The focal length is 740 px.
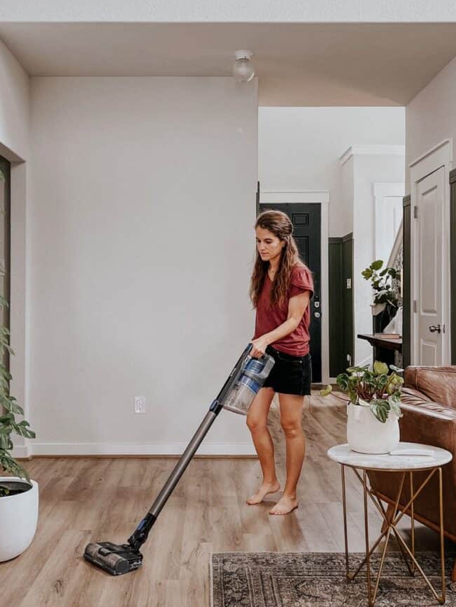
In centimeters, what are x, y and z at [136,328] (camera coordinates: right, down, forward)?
(-60, 16, 487)

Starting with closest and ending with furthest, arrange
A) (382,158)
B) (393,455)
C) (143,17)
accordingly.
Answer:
(393,455)
(143,17)
(382,158)

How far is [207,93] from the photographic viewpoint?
4.83 meters

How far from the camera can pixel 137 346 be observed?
16.0 ft

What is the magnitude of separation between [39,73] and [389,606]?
381cm

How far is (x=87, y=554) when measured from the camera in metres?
2.91

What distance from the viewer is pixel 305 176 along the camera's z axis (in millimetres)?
8560

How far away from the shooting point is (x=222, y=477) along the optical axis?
4334 millimetres

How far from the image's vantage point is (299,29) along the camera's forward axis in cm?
394

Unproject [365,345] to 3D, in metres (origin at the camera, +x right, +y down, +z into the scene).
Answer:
(1.52, 0.46, 8.15)

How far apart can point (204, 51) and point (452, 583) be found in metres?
3.13

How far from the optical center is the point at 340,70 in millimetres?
4680

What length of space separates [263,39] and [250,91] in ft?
2.41

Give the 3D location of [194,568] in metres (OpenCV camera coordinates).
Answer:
(-0.12, 1.00, 2.83)

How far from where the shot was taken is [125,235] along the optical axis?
15.9 ft

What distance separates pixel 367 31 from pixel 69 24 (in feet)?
5.26

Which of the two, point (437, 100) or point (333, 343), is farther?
point (333, 343)

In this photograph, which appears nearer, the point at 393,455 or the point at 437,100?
the point at 393,455

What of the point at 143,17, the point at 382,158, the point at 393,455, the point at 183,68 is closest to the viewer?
the point at 393,455

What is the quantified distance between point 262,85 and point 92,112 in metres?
1.17

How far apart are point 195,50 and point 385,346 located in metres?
3.14

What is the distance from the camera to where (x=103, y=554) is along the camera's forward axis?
113 inches

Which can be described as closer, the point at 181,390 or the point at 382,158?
the point at 181,390
